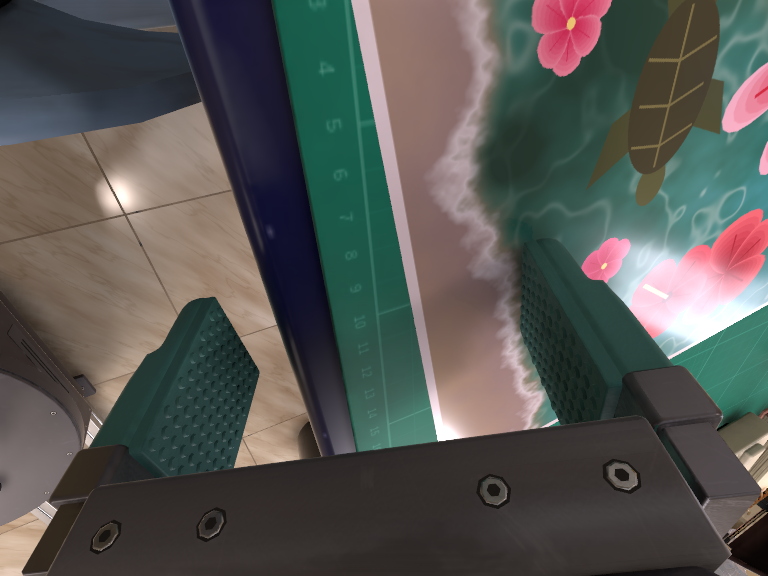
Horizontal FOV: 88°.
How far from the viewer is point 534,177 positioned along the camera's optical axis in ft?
0.35

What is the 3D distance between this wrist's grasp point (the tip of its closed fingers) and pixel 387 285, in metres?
0.03

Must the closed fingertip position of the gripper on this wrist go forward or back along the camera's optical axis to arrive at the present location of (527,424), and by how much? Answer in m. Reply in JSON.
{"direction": "forward", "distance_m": 0.050}

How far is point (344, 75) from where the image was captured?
74 mm

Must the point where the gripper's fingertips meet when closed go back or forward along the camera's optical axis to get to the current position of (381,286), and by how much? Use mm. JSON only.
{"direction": "back", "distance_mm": 26}

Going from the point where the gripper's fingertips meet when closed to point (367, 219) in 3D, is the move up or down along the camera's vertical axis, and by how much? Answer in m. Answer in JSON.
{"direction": "up", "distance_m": 0.025}

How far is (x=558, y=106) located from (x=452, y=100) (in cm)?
3.1

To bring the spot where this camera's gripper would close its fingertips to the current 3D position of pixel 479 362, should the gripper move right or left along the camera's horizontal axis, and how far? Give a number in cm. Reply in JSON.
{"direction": "right", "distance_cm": 3.7}

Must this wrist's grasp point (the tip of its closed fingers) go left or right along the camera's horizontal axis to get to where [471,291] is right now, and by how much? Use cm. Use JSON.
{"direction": "right", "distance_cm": 2.9}

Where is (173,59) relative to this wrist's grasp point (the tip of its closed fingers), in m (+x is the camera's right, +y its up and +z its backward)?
(-0.076, 0.094, -0.016)

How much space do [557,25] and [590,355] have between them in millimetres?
71

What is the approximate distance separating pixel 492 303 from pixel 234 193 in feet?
0.27

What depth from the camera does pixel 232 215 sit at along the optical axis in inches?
32.93

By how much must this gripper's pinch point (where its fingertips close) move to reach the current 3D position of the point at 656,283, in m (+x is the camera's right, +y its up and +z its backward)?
(0.113, 0.011, -0.029)

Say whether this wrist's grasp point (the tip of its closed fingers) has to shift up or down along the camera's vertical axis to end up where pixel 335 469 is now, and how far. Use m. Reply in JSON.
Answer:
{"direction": "down", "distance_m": 0.021}

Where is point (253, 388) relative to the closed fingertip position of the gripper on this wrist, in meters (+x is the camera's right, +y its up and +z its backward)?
(-0.043, -0.027, -0.008)

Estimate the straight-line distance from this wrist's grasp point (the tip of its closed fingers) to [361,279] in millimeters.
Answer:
32

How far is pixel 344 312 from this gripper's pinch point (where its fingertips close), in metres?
0.03

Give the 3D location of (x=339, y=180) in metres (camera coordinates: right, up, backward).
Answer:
(-0.010, 0.023, -0.085)

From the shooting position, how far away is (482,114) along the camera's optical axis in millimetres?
90
